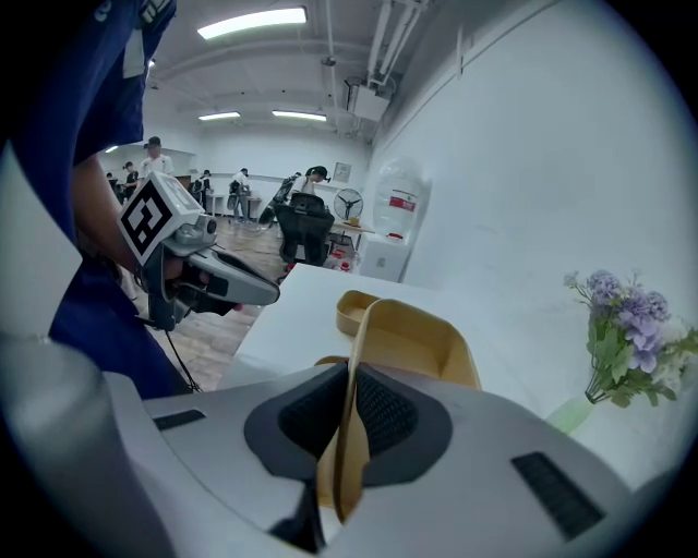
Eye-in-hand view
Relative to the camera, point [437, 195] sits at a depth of 32 inches.
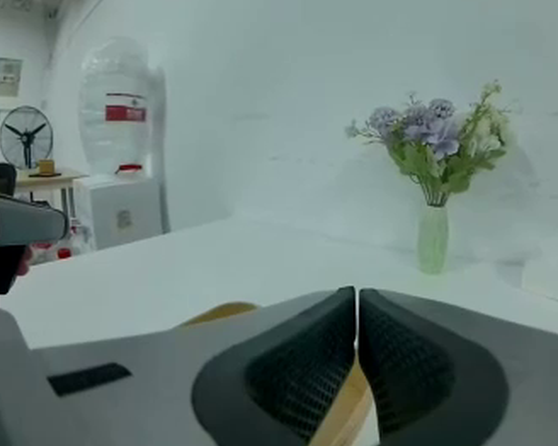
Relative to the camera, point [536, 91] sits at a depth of 11 inches.
